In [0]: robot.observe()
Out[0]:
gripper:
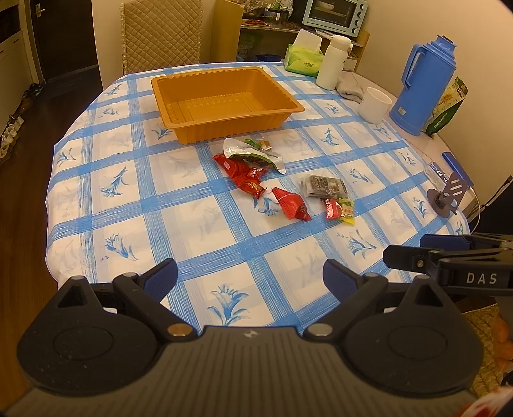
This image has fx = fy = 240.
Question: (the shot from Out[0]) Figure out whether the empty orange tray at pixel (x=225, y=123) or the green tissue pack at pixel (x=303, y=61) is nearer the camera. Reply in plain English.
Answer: The empty orange tray.

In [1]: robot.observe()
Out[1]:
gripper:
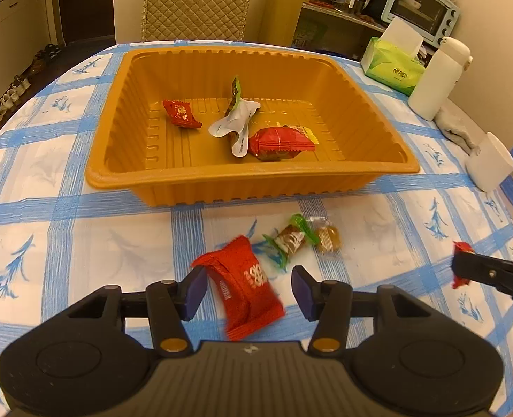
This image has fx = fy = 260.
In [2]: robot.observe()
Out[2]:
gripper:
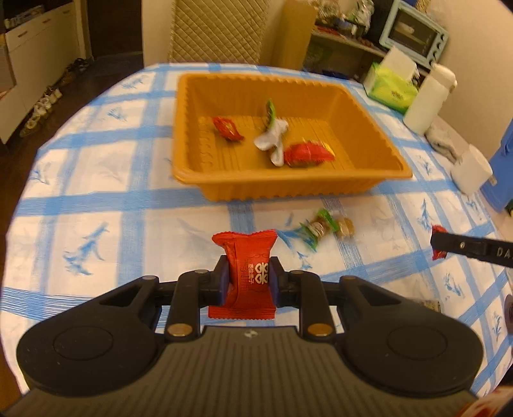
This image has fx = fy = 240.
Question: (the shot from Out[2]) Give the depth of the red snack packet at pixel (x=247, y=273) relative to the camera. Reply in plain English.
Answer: Estimated at 13.8 cm.

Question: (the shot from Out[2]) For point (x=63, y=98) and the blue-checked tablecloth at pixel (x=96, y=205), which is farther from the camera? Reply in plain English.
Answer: Looks like point (x=63, y=98).

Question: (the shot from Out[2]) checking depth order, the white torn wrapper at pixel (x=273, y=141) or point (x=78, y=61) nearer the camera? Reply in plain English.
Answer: Closer: the white torn wrapper at pixel (x=273, y=141)

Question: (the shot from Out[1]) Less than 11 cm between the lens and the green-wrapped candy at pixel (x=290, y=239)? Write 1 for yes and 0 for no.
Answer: 0

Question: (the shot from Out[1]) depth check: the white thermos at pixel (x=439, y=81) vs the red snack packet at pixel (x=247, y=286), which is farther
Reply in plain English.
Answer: The white thermos is further away.

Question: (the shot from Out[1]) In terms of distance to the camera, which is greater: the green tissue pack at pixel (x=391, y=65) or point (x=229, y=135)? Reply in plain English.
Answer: The green tissue pack at pixel (x=391, y=65), I'd say.

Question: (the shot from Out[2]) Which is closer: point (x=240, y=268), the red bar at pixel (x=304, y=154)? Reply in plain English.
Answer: Point (x=240, y=268) sits closer.

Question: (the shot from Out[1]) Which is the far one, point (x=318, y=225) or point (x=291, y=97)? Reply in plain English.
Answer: point (x=291, y=97)

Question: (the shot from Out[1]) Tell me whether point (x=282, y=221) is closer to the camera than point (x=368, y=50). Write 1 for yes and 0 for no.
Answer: 1

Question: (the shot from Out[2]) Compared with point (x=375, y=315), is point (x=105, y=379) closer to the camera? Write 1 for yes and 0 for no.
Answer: 1

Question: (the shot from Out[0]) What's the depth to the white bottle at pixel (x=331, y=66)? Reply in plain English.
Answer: The camera is 62.2 cm from the white bottle at pixel (x=331, y=66).

